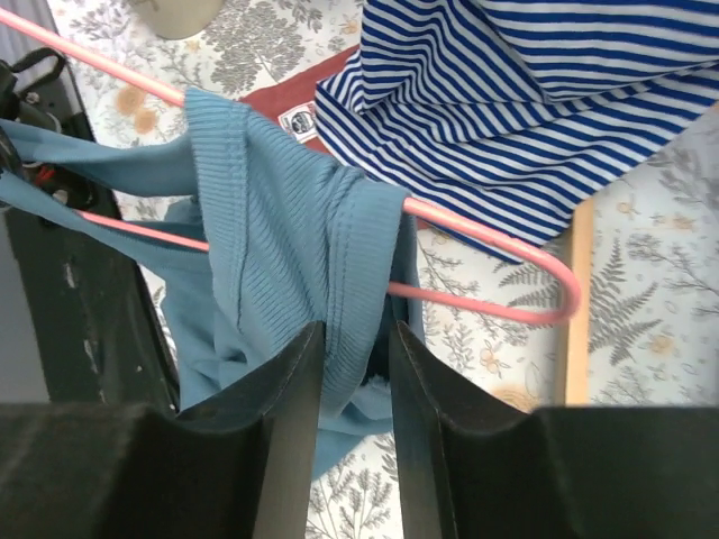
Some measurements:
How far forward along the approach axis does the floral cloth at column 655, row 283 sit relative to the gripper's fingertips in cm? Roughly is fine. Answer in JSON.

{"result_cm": 13}

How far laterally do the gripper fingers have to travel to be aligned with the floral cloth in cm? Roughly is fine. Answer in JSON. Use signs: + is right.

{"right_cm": 22}

